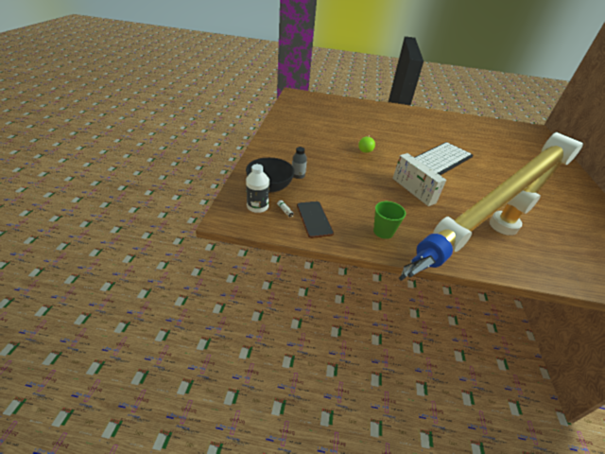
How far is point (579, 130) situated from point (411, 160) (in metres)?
0.91

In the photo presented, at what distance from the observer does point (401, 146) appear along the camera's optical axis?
141.0 cm

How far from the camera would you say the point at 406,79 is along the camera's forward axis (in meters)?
1.91

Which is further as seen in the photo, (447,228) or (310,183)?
(310,183)

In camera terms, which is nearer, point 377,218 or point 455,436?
point 377,218

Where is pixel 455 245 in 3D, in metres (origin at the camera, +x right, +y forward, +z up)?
(0.382, 0.843, -0.046)

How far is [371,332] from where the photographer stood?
1.46 m

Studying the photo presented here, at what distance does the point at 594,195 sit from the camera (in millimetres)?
1242

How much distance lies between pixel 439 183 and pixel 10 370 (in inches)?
64.28

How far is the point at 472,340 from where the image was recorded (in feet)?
4.83

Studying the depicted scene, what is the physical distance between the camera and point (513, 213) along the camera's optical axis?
991 millimetres

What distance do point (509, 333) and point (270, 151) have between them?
1.32 m

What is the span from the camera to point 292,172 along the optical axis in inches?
43.25

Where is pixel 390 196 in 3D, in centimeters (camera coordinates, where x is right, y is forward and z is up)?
(29.7, 113.1, 10.3)

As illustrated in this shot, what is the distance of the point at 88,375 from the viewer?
4.039 ft

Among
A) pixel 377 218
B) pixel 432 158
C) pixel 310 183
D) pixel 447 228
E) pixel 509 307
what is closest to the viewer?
pixel 447 228

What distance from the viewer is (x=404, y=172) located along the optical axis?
115.7cm

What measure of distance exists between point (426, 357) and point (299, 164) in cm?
95.5

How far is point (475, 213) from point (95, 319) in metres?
1.47

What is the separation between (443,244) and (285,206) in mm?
453

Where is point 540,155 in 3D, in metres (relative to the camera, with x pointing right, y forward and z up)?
(0.644, 0.912, 0.193)

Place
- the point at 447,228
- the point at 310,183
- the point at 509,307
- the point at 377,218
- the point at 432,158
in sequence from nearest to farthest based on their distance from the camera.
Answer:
the point at 447,228 < the point at 377,218 < the point at 310,183 < the point at 432,158 < the point at 509,307

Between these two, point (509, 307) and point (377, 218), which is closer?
point (377, 218)
